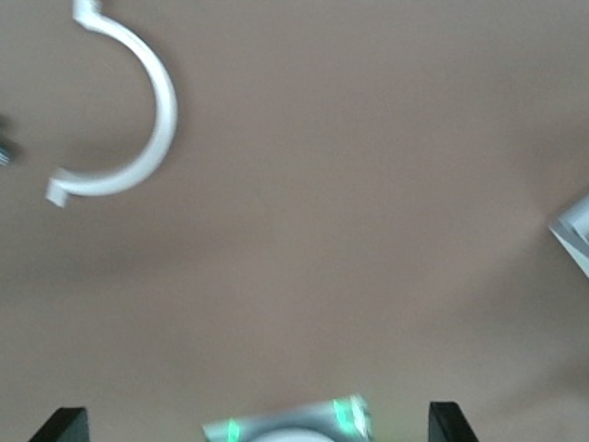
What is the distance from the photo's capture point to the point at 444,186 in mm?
584

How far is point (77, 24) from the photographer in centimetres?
49.9

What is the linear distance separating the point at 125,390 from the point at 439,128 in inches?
17.59

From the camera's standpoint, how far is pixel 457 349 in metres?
0.666

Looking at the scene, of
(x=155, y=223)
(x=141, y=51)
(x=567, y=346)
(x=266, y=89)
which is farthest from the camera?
(x=567, y=346)

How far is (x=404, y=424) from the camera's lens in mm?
704

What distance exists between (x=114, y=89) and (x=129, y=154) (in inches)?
2.48

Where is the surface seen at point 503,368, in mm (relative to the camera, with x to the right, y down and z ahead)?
(247, 174, 681)

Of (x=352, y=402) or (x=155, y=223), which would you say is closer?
(x=155, y=223)

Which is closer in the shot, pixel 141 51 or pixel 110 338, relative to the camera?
pixel 141 51

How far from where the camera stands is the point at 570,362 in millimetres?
685

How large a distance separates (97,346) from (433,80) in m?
0.448

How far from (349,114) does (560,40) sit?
8.30 inches

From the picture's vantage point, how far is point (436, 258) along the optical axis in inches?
24.28

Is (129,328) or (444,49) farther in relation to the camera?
(129,328)

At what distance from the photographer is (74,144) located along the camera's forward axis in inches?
21.30

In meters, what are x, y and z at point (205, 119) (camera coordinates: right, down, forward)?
(-0.084, -0.096, 0.540)

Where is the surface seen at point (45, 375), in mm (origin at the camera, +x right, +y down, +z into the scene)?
(-275, 171, 639)

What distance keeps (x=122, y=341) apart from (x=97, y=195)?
17.1 cm

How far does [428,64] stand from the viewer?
534 mm

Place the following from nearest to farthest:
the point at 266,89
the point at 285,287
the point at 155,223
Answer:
the point at 266,89
the point at 155,223
the point at 285,287

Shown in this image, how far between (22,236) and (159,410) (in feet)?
0.824

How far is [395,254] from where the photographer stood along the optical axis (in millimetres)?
612
